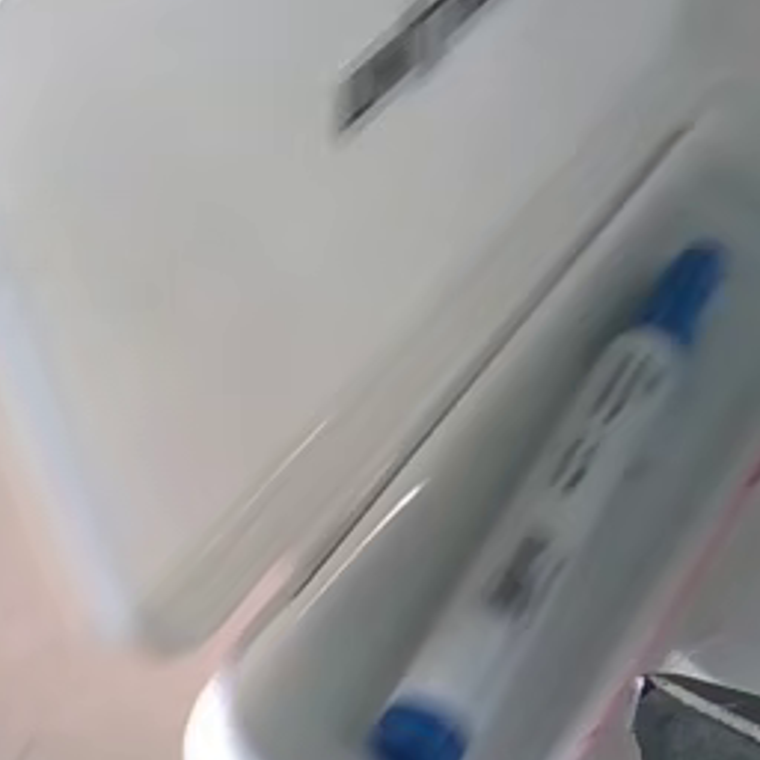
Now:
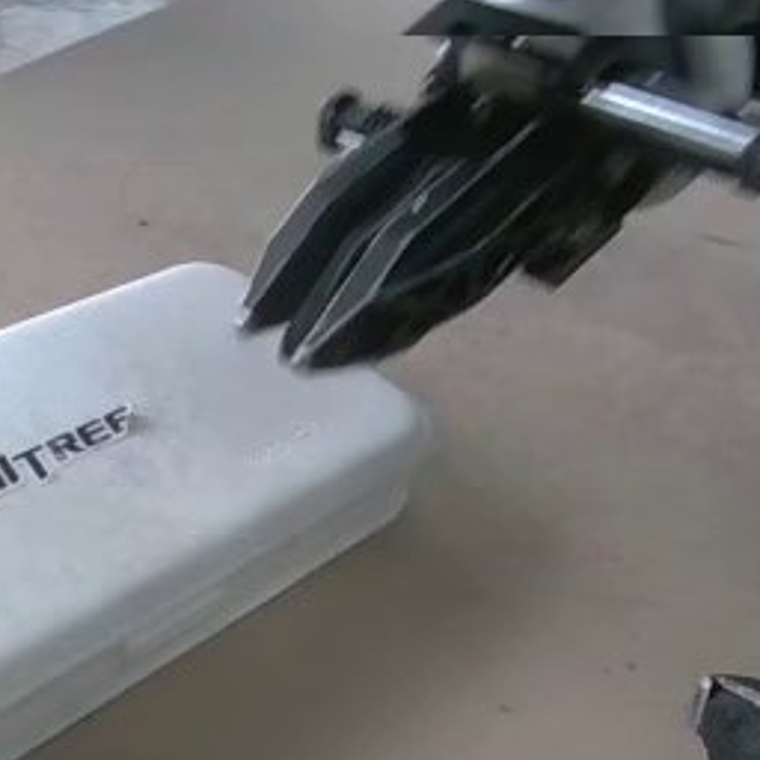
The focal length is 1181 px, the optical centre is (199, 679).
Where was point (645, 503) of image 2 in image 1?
out of view
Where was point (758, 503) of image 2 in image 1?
out of view
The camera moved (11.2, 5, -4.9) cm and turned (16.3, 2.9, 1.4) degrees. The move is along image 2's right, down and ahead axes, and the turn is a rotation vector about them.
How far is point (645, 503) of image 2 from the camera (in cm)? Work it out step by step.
In image 1: out of view, so can't triangulate
Depth by eye: about 32.2 cm
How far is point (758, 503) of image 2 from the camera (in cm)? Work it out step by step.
In image 1: out of view, so can't triangulate
Depth by eye: about 33.3 cm
